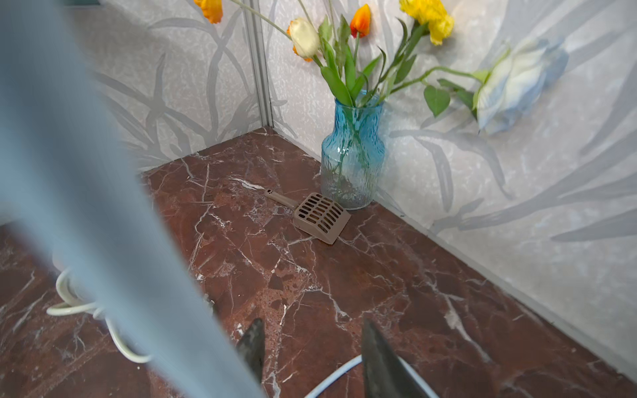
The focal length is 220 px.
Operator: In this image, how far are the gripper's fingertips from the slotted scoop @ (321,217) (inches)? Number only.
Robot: 13.2
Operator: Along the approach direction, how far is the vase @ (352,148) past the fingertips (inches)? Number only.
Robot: 13.4
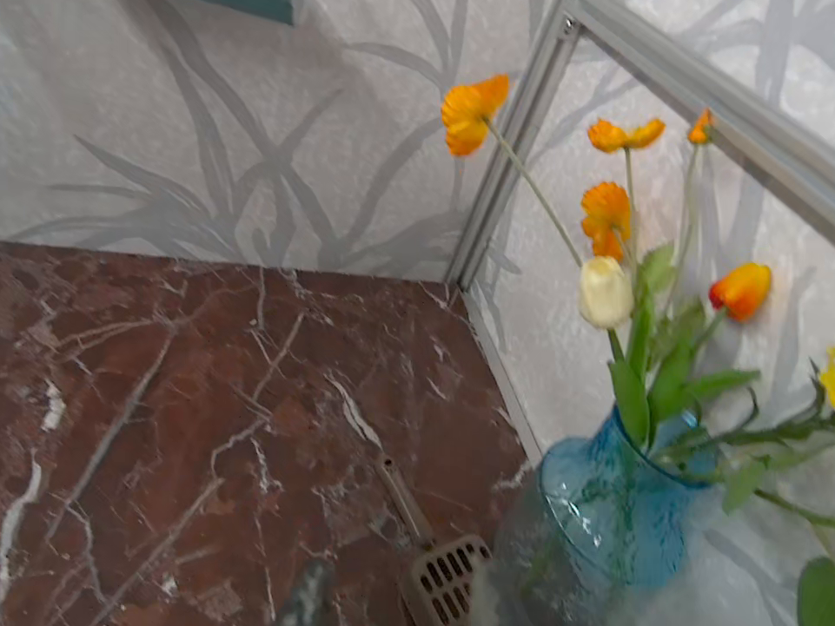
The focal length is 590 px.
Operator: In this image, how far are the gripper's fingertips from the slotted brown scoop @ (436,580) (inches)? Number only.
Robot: 17.5
